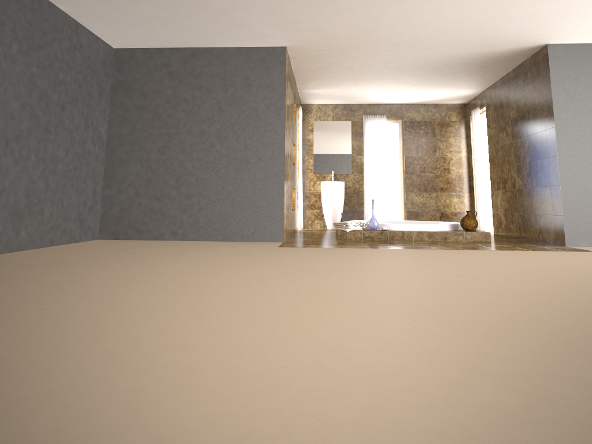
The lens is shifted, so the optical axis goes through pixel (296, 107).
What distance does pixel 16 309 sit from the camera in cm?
214

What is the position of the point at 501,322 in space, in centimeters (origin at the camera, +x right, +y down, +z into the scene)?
(81, 85, 198)

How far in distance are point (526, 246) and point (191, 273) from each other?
4248mm

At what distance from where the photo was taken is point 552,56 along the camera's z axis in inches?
250

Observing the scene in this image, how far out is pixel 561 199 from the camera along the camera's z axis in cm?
600

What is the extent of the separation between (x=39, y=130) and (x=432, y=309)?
4.25 metres

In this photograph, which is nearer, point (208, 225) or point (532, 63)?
point (208, 225)

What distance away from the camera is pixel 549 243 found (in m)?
6.33

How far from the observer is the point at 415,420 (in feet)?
3.51

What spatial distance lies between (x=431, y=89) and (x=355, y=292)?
679cm

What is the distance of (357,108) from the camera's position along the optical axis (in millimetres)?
10235

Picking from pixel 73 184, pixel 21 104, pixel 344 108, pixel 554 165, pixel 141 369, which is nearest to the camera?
pixel 141 369

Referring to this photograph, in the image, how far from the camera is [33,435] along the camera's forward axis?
981 mm

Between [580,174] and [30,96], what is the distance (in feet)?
20.3

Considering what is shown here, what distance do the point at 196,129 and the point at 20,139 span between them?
2.19m

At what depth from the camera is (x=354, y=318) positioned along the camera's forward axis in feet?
6.67

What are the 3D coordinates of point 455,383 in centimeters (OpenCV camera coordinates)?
(42, 72, 130)

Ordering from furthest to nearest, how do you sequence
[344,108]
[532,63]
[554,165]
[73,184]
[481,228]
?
[344,108], [481,228], [532,63], [554,165], [73,184]

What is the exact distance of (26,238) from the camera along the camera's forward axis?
4.76 metres

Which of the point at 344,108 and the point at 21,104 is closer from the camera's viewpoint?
the point at 21,104

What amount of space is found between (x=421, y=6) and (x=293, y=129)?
10.7 feet

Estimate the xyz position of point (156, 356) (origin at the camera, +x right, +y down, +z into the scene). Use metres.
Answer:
(-0.42, 0.75, 1.50)

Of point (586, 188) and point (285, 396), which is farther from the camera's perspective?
point (586, 188)
